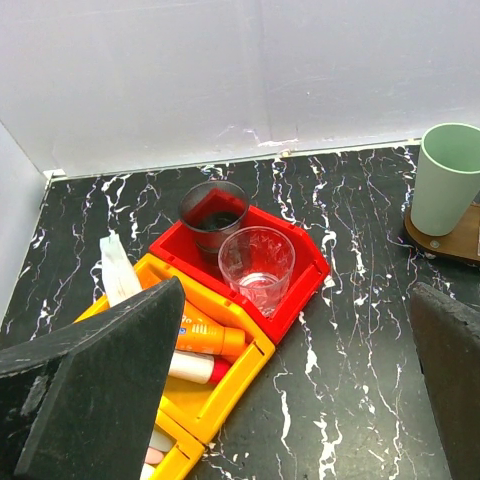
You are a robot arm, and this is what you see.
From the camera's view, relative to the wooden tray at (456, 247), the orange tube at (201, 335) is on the left.
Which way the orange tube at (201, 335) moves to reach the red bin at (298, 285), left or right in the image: right.
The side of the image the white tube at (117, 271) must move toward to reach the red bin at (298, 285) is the right.
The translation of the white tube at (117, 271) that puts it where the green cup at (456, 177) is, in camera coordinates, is 35.9 centimetres to the right, 10.0 centimetres up and 1.2 centimetres forward.
